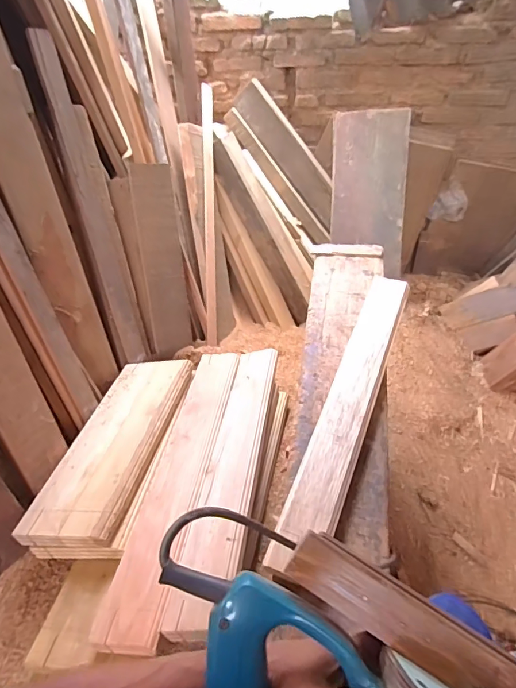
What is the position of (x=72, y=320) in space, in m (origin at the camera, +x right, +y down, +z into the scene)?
(-0.438, -0.055, 1.036)

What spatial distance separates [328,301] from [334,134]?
80.0cm

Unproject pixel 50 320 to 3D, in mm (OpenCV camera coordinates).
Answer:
(-450, -52, 949)

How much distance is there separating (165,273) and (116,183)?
260 mm

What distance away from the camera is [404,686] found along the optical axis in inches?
11.07

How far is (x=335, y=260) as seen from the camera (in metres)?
1.186

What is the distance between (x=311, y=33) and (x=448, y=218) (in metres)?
0.873

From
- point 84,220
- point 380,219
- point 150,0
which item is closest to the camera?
point 84,220

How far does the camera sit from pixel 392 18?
132.2cm

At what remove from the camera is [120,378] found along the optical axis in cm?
115.2

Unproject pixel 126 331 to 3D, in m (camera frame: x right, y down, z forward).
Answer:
(-0.354, -0.035, 1.178)

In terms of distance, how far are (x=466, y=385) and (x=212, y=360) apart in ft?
3.043

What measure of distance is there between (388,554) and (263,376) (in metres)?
0.535

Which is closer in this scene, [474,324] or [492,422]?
[492,422]

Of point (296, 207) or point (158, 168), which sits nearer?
point (158, 168)

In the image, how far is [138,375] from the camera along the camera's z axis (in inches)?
45.04

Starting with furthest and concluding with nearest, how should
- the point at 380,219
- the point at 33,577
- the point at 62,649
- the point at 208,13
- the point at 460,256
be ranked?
the point at 460,256
the point at 380,219
the point at 208,13
the point at 33,577
the point at 62,649

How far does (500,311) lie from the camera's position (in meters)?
1.589

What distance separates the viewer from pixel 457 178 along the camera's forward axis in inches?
66.46

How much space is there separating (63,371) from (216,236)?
0.659 m

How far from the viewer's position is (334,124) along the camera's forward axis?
155.4 cm

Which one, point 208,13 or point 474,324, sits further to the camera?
point 474,324

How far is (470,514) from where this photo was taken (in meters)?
1.277
